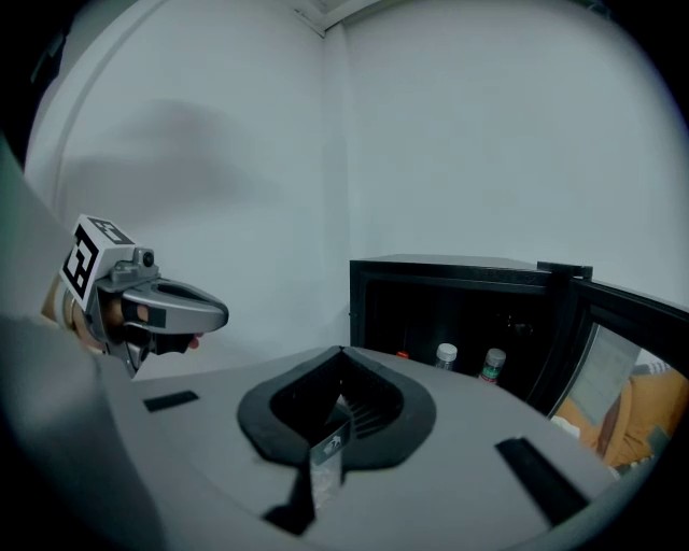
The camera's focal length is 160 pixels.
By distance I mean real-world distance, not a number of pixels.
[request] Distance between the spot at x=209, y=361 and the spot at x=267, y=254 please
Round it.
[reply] 0.38 meters
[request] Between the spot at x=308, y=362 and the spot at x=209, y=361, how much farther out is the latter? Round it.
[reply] 0.28 meters
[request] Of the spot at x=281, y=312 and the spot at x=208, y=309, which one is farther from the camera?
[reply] the spot at x=281, y=312
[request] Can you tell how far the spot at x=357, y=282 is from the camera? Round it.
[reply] 0.30 meters
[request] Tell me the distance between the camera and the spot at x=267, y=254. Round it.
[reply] 0.52 meters
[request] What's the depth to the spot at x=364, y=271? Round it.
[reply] 0.29 meters
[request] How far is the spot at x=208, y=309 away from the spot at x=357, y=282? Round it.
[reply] 0.24 meters
